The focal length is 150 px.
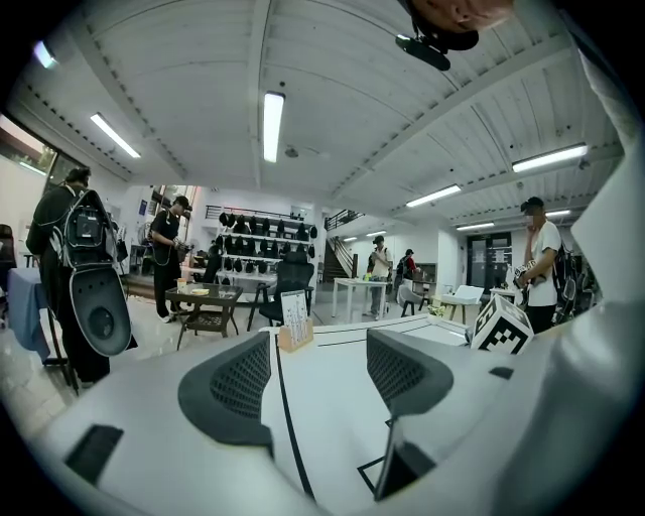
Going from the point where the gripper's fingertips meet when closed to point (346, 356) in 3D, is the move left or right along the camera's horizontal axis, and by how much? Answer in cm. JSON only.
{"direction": "right", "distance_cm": 5.4}

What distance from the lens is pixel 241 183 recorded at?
320.6 cm

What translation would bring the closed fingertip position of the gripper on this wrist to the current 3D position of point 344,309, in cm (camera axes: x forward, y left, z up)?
(317.5, -51.0, -111.5)

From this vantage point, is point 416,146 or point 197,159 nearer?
point 416,146

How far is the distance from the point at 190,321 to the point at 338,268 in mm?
4675

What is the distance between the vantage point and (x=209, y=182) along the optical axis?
9.615ft

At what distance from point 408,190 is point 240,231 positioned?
3864 mm

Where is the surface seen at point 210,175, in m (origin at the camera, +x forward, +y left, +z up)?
(2.904, 2.649, 1.966)

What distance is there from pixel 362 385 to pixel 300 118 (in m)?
2.54

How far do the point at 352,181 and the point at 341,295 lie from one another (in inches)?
123.80

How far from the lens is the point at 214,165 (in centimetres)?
258.3

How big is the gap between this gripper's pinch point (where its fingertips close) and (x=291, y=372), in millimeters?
240

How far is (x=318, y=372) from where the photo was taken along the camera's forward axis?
0.27 meters

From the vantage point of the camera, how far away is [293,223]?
3.11 m

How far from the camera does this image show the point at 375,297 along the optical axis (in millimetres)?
2961

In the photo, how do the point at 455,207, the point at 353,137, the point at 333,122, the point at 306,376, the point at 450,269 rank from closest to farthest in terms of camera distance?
the point at 306,376, the point at 333,122, the point at 353,137, the point at 455,207, the point at 450,269

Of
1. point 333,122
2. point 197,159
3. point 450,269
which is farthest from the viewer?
point 450,269

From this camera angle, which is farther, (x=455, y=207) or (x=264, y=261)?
(x=455, y=207)

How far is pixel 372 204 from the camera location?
4.25 m

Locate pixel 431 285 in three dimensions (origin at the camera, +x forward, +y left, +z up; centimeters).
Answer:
(393.2, -331.6, -83.6)

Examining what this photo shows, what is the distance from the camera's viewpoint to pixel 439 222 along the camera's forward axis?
3.81 metres

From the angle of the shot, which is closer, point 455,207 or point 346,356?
point 346,356

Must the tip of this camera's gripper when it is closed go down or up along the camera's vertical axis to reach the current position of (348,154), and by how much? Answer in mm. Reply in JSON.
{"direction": "up", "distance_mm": 1832}

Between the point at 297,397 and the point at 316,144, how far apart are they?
2821mm

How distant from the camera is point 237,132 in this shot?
5.810ft

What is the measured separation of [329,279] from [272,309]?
12.416 feet

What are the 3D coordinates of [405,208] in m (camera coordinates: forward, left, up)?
(4.021, -2.486, 1.466)
